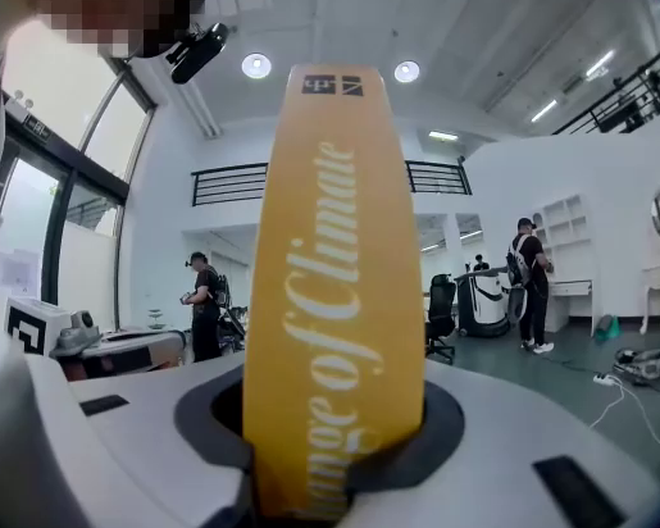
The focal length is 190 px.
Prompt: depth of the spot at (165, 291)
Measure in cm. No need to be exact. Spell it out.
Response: Two hundred forty-six centimetres.

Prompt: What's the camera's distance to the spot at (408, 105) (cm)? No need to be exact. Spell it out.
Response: Three hundred seventy-two centimetres.

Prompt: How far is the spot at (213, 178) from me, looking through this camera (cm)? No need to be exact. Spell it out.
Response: Three hundred twenty-four centimetres.

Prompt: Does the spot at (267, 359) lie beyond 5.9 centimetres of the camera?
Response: Yes.

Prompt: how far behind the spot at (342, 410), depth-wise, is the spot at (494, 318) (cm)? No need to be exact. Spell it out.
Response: Two hundred thirty centimetres.

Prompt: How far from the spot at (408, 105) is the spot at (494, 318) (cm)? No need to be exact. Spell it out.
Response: Four hundred ninety-one centimetres.

